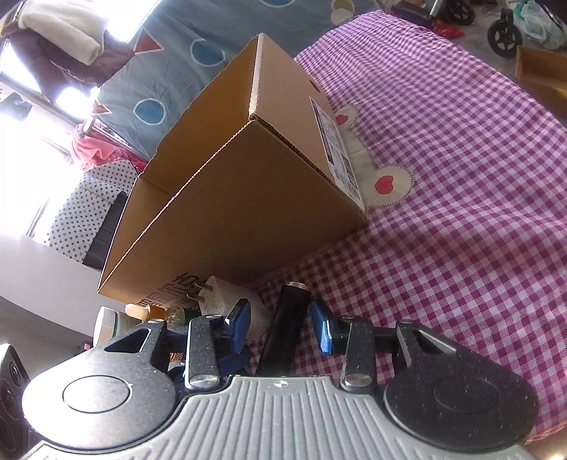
Input: Which one's further back, the point at (92, 81) or the point at (192, 64)?
Output: point at (192, 64)
Input: Please compare the point at (400, 45) and the point at (347, 384) and say which is nearer to the camera.
Output: point at (347, 384)
Input: distance the point at (92, 81) and the point at (226, 63)
Use cm. Digits only.
Output: 70.3
Input: What's the distance to the point at (226, 63) from the camera position (cm)? Digits only.
Output: 115.2
Input: What's the camera depth reading for the point at (342, 39) (cm)? Digits only.
Output: 30.1
Input: How far into the scene is the point at (477, 342), counting from the camera (cm)? Digits only.
Output: 9.3
Input: Say how far the point at (342, 39) is from the point at (347, 384). Use cm. Digits only.
Output: 41.9
